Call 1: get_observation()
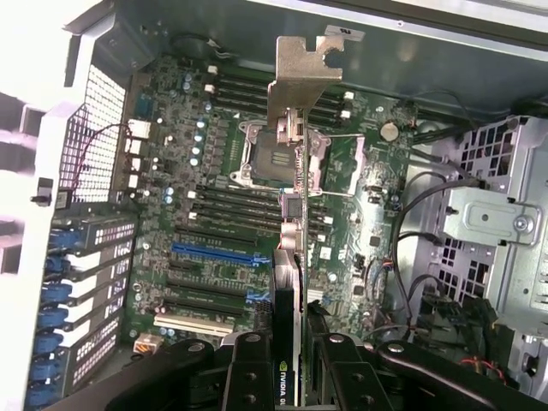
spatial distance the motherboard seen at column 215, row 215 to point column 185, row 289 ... 89 mm
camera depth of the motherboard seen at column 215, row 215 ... 371 mm
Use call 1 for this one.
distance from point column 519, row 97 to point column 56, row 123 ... 391 mm
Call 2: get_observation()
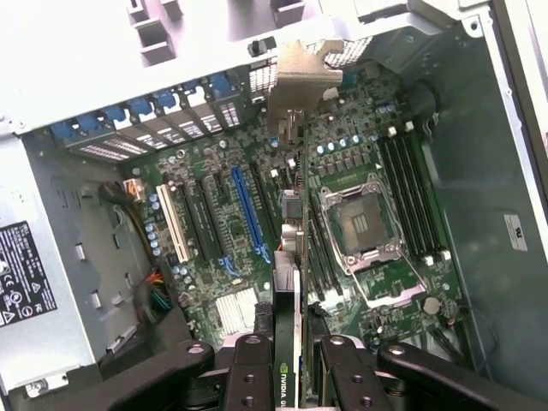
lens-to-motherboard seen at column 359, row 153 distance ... 376 mm
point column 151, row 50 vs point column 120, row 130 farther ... point column 151, row 50
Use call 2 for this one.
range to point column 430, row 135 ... 358 mm
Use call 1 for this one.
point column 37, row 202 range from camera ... 218 mm
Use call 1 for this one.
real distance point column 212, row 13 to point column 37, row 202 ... 185 mm
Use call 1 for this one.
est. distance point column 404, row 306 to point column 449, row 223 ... 112 mm
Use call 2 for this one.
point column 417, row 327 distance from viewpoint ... 384 mm
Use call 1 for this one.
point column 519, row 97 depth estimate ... 315 mm
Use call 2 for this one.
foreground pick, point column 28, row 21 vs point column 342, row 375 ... point column 342, row 375
